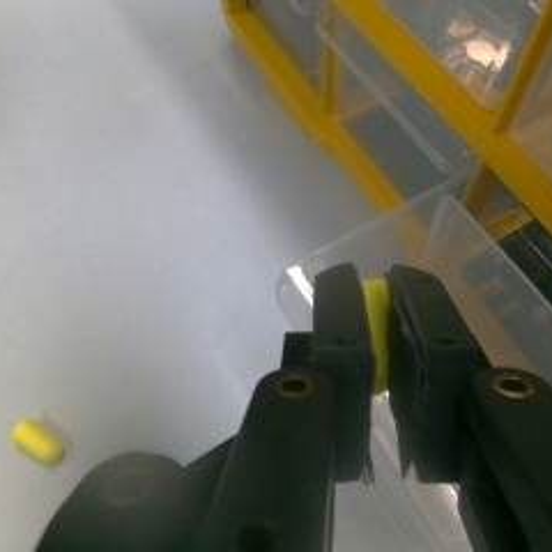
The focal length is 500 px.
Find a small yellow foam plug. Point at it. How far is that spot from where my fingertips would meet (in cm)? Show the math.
Where the fingertips would meet: pixel (367, 304), depth ≈ 11.2 cm
Small yellow foam plug: pixel (33, 438), depth ≈ 23.8 cm
Ahead = object depth - fingertip depth = 23.8 - 11.2 = 12.6 cm
Right of the fingertips ≈ -15.0 cm
Down from the fingertips ≈ 7.2 cm
Straight-line distance = √(ahead² + right² + down²) = √(12.6² + (-15.0)² + 7.2²) = 20.9 cm
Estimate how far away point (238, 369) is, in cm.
26.4
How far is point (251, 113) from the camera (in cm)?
34.7
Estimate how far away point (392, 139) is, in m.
0.268
